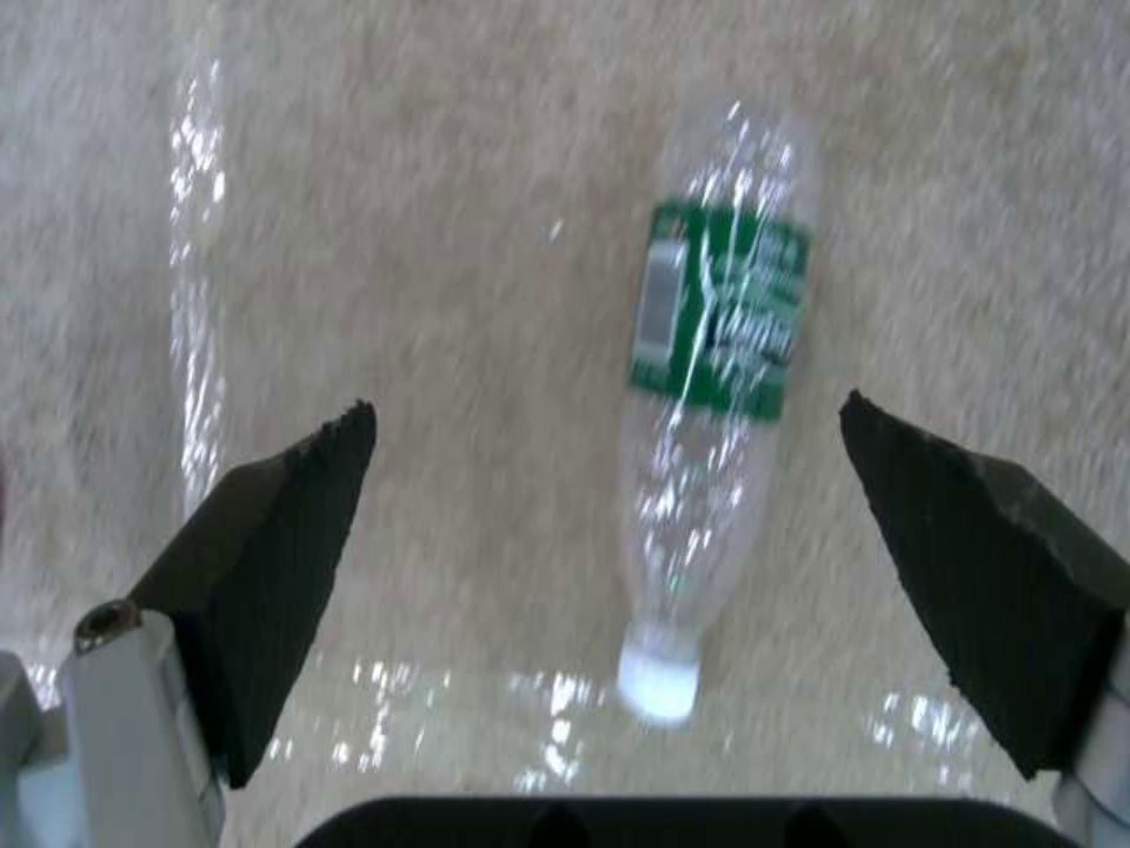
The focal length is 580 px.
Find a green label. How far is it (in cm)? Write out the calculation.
Location: (724, 269)
Opposite edges: (641, 295), (796, 322)
Size in pixels = √((796 - 641)² + (322 - 295)²) = 157 px
Real size ≈ 5.4 cm
Distance from the camera = focal length × real size / size in pixels = 580 × 5.4 / 157 = 19.9 cm
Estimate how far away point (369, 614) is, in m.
0.306
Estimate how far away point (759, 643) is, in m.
0.249
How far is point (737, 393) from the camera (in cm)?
19.9
